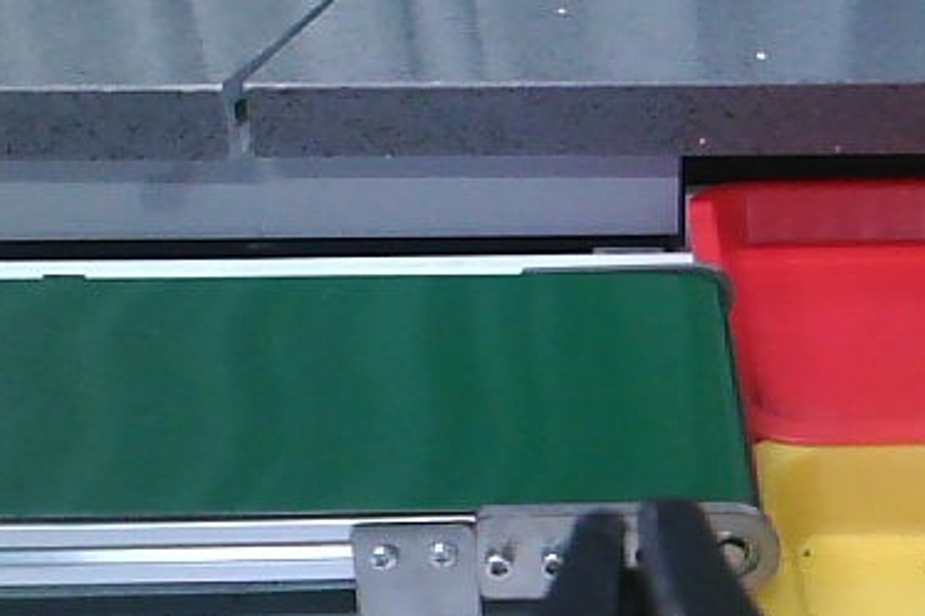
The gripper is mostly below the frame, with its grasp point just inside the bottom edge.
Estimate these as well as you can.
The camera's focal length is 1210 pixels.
is the gripper right of the green conveyor belt
(Y/N) Y.
find the forward offset of the green conveyor belt from the fingertips along the gripper's axis Approximately 248 millimeters.
